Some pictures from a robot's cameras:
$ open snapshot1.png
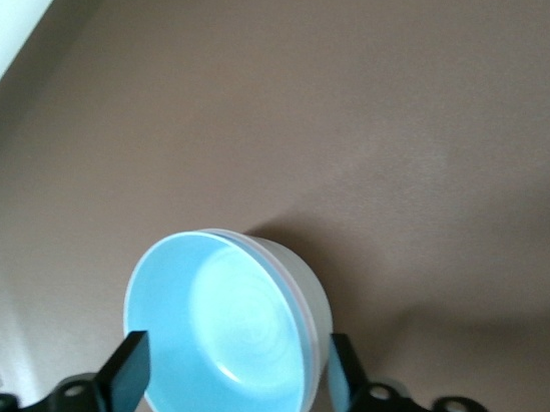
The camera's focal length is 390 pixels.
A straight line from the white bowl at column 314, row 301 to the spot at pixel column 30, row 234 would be 13.4 in long.
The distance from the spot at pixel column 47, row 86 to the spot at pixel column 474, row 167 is 15.0 in.
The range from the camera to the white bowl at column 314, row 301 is 8.1 in.
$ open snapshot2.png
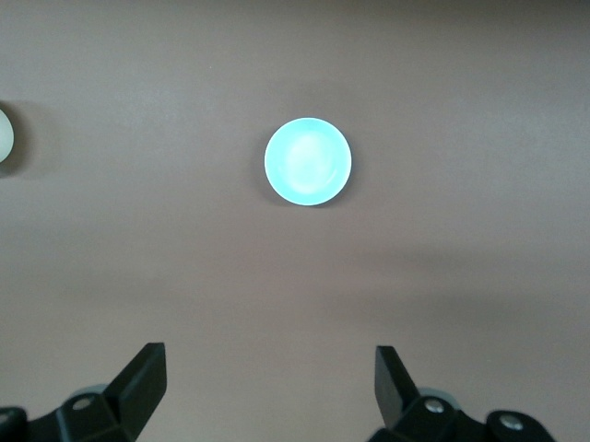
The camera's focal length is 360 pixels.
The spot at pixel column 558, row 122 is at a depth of 20.4 in.
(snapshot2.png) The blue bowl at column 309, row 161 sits 21.0 in from the camera.
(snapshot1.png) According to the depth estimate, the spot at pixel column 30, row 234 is 15.7 in from the camera.
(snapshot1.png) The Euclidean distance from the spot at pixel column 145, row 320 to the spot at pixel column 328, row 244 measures 4.7 in.
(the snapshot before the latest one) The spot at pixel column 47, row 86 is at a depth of 14.6 in.
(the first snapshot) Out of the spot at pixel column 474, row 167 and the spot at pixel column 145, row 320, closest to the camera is the spot at pixel column 474, row 167.
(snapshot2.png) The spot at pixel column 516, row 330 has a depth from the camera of 22.4 in.
